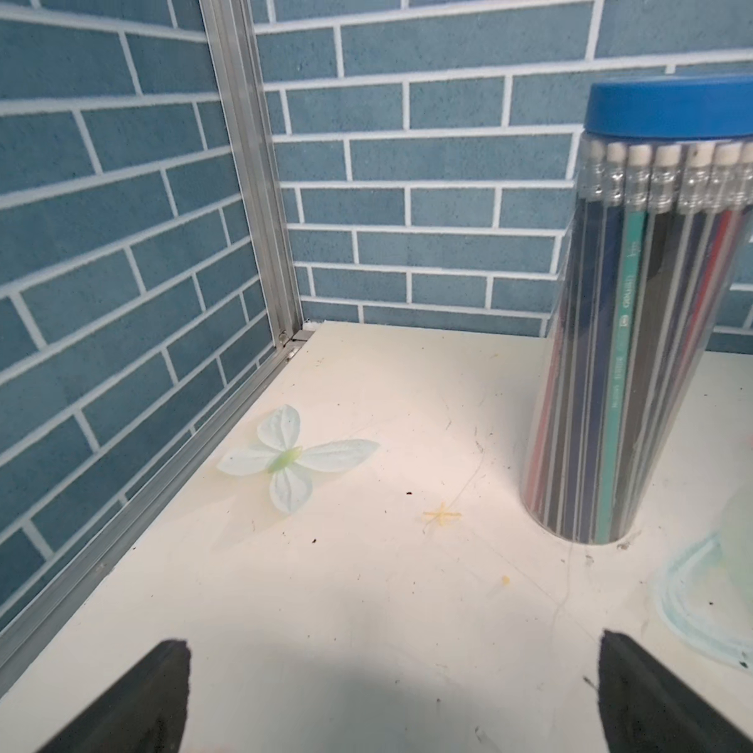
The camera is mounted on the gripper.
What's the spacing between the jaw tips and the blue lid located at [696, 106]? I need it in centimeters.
approx 17.0 centimeters
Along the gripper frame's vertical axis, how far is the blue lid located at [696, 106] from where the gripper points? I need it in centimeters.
10.6 centimeters up
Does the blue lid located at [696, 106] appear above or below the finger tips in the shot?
above
